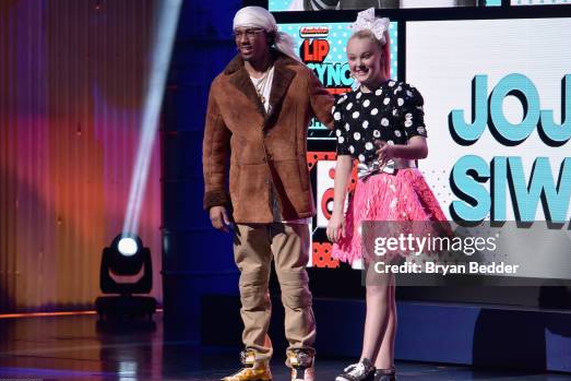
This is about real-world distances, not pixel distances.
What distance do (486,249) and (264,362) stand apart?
2.83 m

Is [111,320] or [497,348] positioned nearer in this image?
[497,348]

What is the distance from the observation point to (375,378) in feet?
33.5

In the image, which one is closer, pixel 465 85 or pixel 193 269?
pixel 465 85

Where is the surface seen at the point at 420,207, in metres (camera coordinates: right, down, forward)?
(0.52, 0.07, 10.08)

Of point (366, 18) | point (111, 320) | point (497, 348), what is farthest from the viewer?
point (111, 320)

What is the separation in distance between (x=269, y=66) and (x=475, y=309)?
2.26 meters

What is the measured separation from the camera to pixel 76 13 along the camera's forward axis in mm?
19335

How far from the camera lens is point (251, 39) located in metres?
10.7

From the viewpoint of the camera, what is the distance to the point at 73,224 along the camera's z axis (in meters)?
19.4

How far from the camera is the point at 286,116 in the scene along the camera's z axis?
1073 cm

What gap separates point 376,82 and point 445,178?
3445 millimetres

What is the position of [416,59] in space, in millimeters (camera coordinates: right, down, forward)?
(694, -694, 13894)

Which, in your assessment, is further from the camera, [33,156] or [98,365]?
[33,156]

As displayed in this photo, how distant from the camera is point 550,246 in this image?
13167mm

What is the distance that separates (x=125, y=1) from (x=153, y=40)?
0.37 meters

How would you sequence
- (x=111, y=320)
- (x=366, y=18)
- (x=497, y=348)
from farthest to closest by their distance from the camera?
(x=111, y=320) > (x=497, y=348) > (x=366, y=18)

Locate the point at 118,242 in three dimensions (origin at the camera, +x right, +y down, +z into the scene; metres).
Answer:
(-1.19, 0.37, 18.77)

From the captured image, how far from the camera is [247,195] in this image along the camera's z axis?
10701 millimetres

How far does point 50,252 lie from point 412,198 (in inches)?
373

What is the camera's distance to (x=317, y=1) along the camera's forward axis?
1429 centimetres

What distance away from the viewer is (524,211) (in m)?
13.3

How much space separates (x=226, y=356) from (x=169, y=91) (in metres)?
5.71
